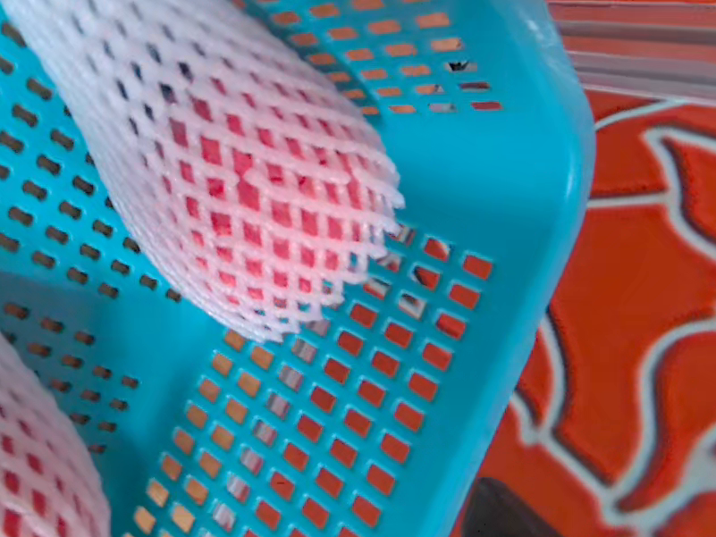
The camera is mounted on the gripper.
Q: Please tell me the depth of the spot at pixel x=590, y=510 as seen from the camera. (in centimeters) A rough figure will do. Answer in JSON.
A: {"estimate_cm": 33}
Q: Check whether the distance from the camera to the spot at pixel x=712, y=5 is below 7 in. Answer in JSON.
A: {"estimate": false}
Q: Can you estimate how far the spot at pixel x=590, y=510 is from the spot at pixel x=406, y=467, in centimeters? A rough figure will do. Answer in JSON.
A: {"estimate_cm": 15}
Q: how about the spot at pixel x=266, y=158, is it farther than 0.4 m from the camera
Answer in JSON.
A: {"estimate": false}
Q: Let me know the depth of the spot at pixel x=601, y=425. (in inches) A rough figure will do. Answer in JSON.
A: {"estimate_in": 13}
